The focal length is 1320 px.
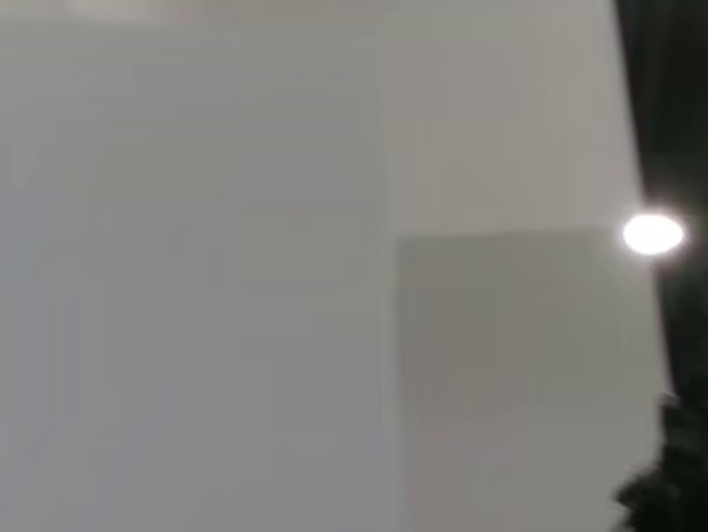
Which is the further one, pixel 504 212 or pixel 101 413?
pixel 504 212

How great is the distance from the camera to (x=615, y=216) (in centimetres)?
204.4

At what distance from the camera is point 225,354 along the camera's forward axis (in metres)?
0.93

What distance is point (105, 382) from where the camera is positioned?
3.015ft

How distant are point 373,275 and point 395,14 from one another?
1362mm

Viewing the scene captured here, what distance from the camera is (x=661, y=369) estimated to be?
75.14 inches

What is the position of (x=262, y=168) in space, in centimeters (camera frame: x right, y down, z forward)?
(-7.0, -7.4, 101.3)

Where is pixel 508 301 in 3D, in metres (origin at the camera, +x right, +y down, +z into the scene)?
(0.231, 0.054, 1.978)

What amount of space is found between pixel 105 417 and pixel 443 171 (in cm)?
125.8

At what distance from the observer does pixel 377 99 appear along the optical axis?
105.2cm

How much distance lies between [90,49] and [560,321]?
106.6 cm

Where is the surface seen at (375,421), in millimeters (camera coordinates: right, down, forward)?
(15, 108, 914)

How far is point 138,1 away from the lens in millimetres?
1910

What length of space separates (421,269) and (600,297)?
269 mm

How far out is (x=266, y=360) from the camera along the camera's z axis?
933mm

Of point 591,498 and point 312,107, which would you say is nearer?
point 312,107

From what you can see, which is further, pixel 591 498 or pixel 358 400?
pixel 591 498

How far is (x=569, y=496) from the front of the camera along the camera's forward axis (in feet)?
5.97

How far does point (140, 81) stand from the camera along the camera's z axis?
104.7 centimetres

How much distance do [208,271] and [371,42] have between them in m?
0.25

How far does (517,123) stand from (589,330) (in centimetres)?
38.6
